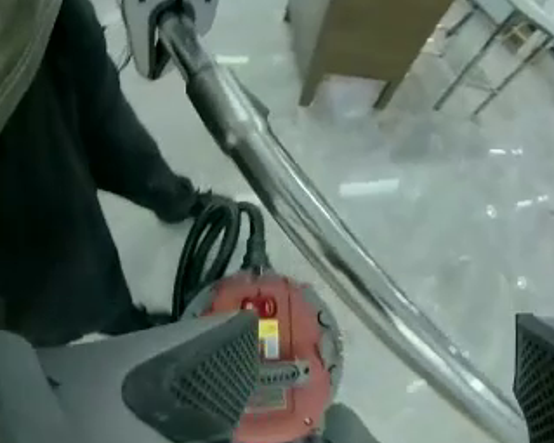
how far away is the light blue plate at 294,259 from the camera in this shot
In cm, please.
not in view

